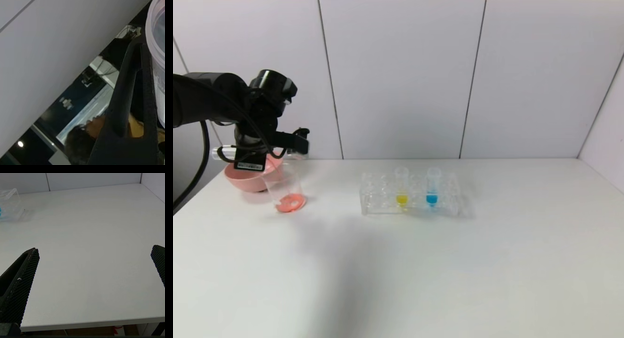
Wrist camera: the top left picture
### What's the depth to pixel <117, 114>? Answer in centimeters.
8.9

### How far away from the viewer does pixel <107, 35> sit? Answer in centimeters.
71.3

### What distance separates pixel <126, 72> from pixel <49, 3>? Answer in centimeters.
36.9

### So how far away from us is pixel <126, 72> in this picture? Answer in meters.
0.105

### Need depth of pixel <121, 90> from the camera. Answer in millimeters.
98

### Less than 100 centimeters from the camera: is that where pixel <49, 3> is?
Yes.

